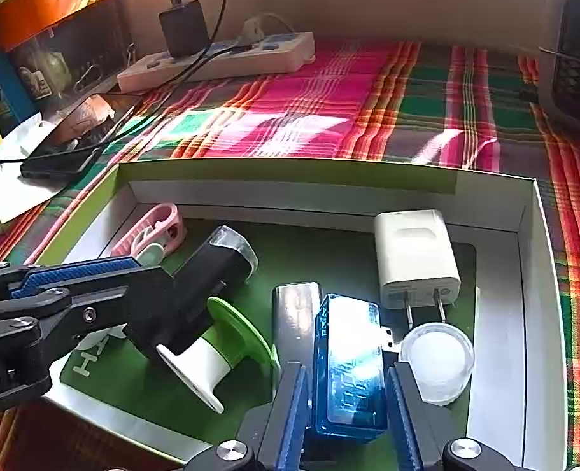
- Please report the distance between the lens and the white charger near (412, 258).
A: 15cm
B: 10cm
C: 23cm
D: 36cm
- A
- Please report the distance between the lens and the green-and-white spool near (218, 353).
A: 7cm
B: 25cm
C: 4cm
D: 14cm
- D
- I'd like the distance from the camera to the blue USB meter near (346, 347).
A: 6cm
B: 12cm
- B
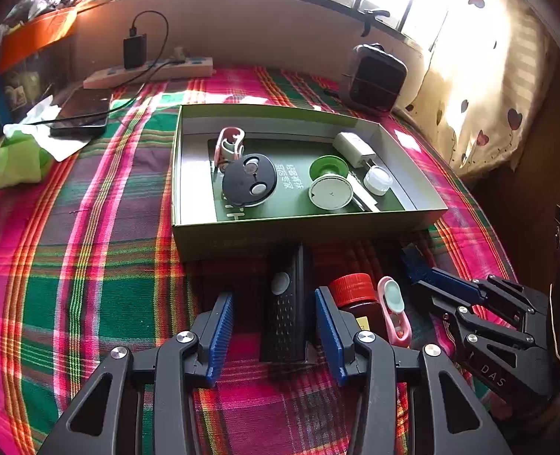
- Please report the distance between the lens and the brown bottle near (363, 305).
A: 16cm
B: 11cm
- B
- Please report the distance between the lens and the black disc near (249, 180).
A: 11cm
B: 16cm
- B
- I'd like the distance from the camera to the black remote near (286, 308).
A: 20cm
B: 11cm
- B
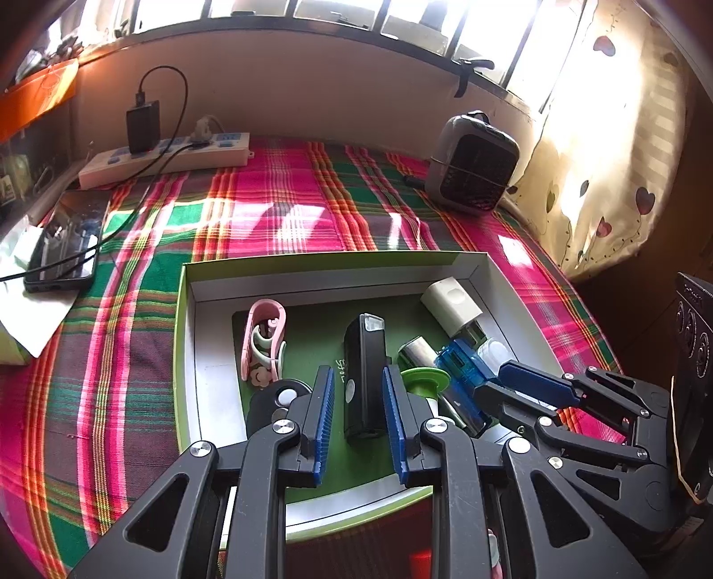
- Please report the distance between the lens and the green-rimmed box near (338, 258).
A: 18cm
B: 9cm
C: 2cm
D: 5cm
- A
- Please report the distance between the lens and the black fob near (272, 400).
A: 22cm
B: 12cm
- B
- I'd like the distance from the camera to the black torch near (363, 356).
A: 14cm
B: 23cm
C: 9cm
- A
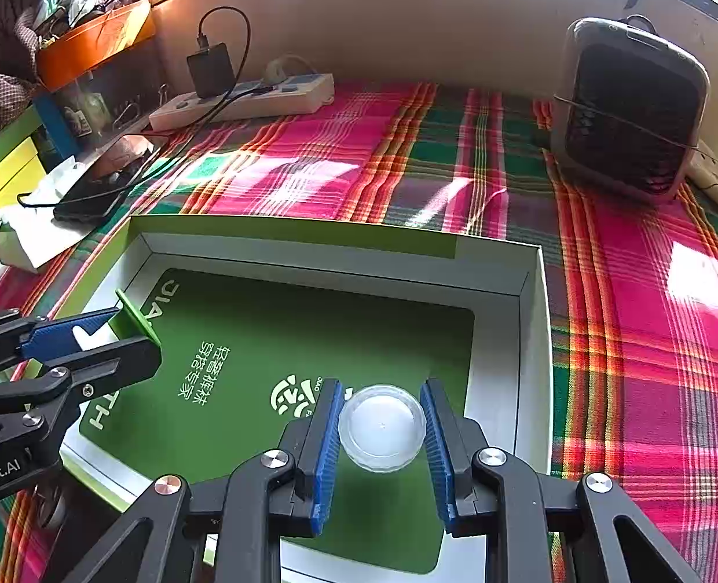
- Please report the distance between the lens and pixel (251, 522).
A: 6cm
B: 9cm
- A
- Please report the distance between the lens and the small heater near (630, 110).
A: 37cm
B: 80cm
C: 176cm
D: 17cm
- D
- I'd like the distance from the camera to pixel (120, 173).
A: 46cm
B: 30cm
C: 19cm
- B
